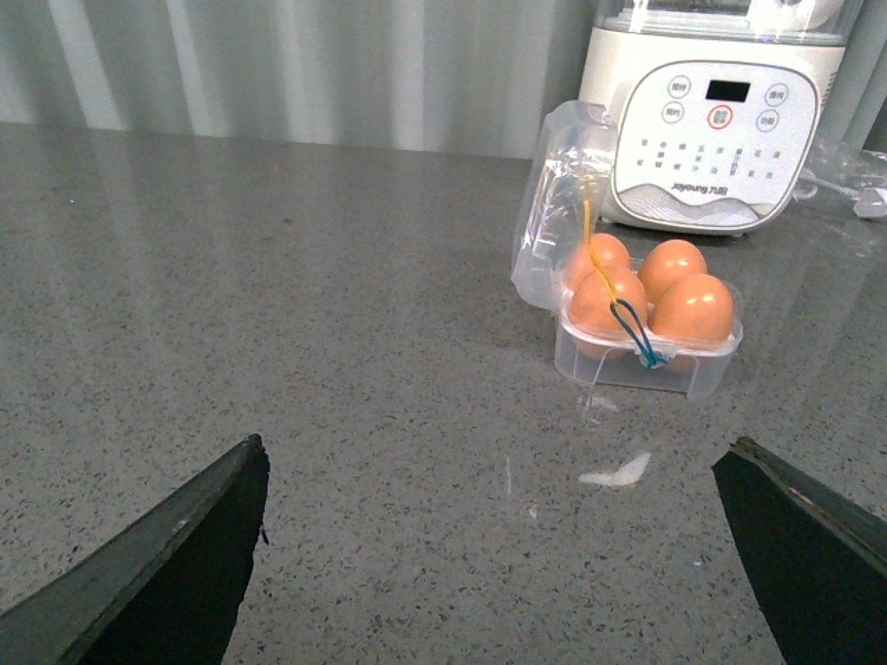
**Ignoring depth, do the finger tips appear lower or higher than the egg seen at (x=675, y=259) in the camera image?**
Lower.

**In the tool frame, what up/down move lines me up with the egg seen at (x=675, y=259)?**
2.2 inches down.

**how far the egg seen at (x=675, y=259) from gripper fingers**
Roughly 10.9 inches.

